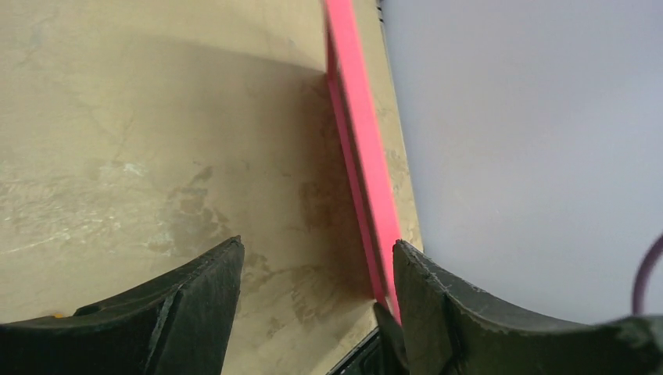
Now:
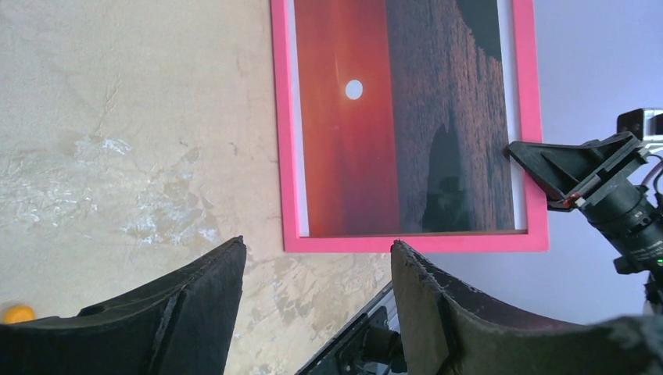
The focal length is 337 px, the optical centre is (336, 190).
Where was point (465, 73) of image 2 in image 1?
moved
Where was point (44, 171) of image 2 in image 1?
[73, 195]
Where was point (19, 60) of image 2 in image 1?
[51, 100]
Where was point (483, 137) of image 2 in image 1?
moved
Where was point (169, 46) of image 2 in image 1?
[180, 75]
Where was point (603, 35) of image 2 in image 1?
[622, 21]
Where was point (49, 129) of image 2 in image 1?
[77, 157]
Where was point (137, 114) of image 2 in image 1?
[153, 139]
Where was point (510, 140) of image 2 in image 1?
moved
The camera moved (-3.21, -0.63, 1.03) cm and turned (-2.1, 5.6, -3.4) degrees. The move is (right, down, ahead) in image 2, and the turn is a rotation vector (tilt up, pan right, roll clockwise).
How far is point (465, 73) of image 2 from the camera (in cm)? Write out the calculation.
Same point in image 1: it moved, so can't triangulate
Depth by eye ≈ 40.9 cm
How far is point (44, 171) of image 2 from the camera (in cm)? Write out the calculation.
Same point in image 1: (73, 195)
Lens distortion: small
Without the rotation = (73, 195) rotated by (2.1, -5.6, 3.4) degrees = (16, 165)
Disparity in x = 16 - 44 = -28 px
Pixels from centre = 16 - 336 = -320 px
Depth = (focal length * move right - pixels from centre * move ahead) / disparity = (337 * (-3.21) - (-320) * 1.03) / (-28) = (-1081.77 - (-329.6)) / (-28) = -752.17 / (-28) = 26.9 cm
